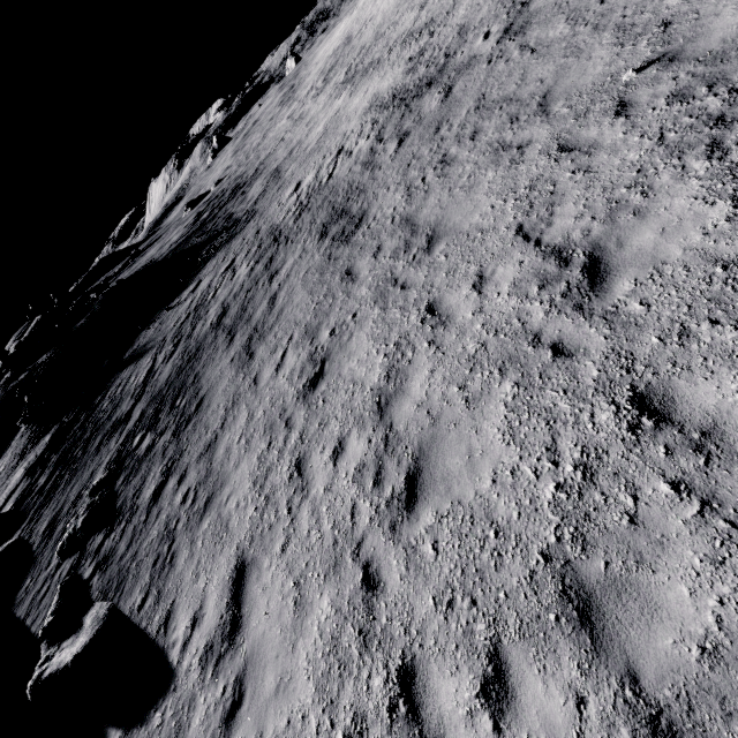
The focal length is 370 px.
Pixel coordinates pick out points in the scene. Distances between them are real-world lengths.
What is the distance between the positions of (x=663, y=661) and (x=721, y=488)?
1572 millimetres

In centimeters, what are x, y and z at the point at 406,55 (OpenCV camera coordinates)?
(202, -1685, 1986)

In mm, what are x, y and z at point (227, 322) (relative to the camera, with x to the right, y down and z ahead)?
(-5638, -1864, 14727)

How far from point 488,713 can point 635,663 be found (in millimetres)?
1456

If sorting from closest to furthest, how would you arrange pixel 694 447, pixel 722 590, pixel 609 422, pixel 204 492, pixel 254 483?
pixel 722 590
pixel 694 447
pixel 609 422
pixel 254 483
pixel 204 492

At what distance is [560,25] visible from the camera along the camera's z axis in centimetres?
1010

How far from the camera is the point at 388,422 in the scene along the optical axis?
256 inches

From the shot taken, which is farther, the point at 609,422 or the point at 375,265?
the point at 375,265

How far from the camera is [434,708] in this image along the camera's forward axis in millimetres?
3875

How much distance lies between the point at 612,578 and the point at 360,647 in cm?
314

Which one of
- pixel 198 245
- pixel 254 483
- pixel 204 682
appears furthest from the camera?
pixel 198 245

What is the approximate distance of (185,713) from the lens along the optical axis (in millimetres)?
5992

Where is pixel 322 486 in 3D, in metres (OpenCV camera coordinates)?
(-0.85, 2.13, 6.73)

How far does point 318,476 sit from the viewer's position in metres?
6.91

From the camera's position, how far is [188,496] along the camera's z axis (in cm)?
953

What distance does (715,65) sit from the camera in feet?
19.6

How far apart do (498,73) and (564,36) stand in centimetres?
190

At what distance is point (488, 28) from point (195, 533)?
19.2 metres

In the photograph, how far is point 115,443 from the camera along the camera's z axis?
14633 millimetres

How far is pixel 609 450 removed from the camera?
4.10 metres

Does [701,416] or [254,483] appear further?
[254,483]

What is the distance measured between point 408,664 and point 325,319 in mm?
7584

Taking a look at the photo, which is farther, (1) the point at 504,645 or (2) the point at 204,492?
(2) the point at 204,492
